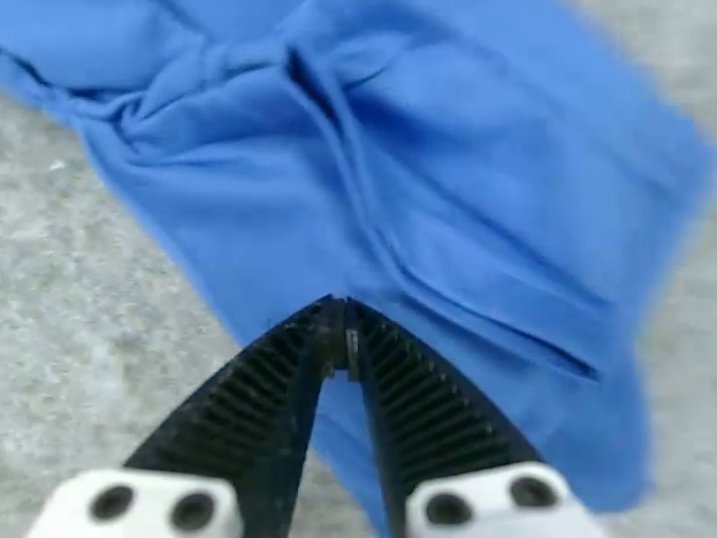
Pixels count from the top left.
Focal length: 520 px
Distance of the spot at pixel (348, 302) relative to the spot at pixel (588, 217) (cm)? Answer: 6.8
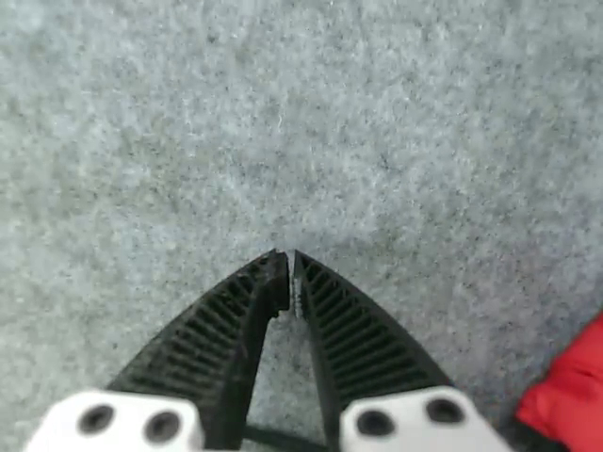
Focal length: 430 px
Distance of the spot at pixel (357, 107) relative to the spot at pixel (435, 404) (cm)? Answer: 9.1
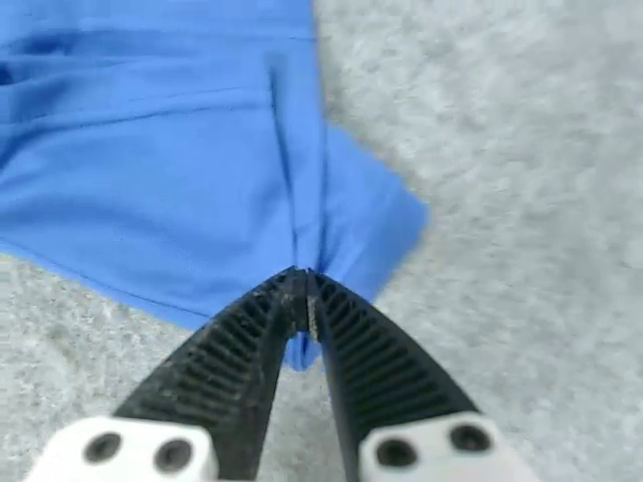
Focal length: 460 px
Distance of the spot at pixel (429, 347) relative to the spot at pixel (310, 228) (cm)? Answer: 8.7
